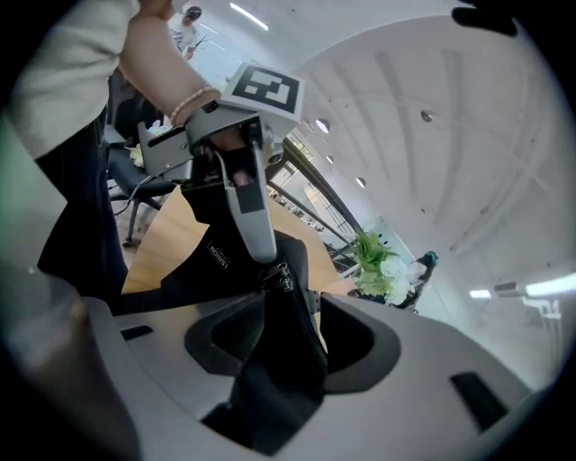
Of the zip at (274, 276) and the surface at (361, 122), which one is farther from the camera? the surface at (361, 122)
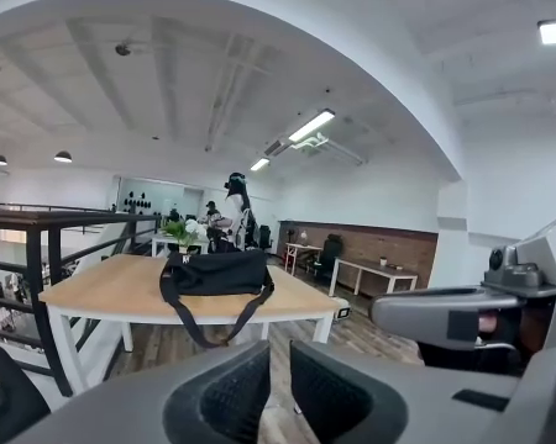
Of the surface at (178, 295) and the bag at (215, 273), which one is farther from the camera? the bag at (215, 273)
